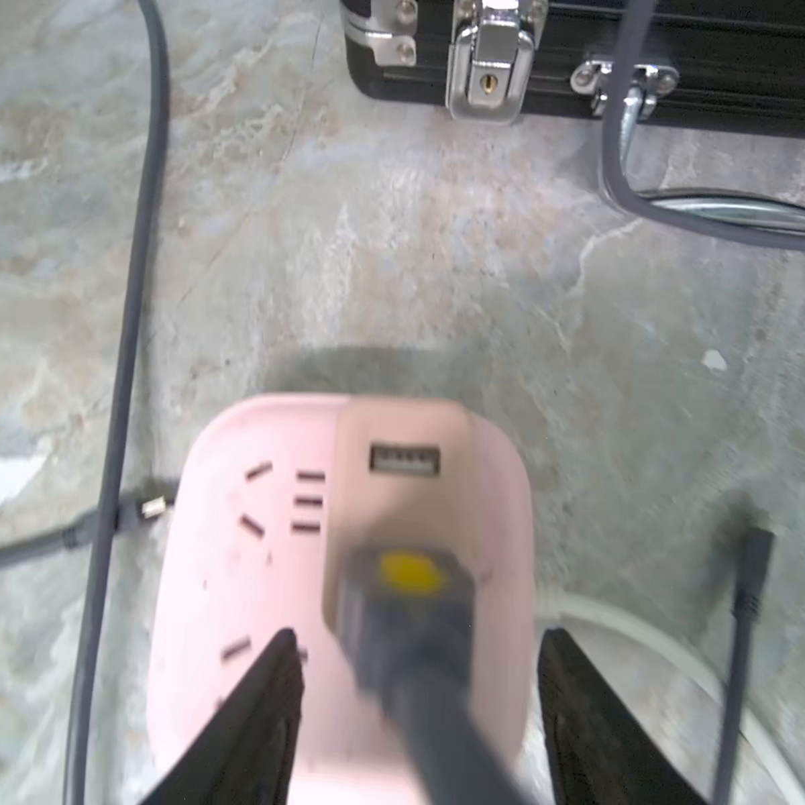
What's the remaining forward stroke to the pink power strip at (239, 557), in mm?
28 mm
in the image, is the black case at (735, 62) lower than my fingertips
no
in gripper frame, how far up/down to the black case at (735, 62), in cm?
11.4 cm up
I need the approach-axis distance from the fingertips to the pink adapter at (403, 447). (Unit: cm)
3.6 cm
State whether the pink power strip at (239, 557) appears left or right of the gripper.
left
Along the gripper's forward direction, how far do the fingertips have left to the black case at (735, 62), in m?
0.119 m
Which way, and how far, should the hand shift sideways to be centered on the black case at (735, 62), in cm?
10.5 cm to the right
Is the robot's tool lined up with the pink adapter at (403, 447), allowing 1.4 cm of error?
no
